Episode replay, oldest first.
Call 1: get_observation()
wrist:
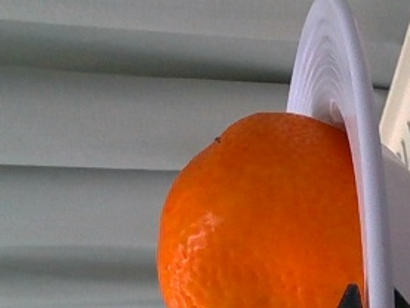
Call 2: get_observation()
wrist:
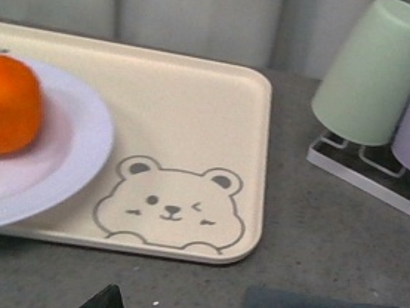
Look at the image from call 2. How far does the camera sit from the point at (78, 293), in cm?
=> 41.8 cm
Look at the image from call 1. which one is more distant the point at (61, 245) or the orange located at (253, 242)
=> The point at (61, 245)
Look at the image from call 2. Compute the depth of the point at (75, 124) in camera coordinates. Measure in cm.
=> 52.4 cm
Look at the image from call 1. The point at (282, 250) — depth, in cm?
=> 13.1 cm
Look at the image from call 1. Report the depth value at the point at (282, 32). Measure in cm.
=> 39.6 cm
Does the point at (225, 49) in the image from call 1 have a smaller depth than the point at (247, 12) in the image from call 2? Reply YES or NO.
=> YES
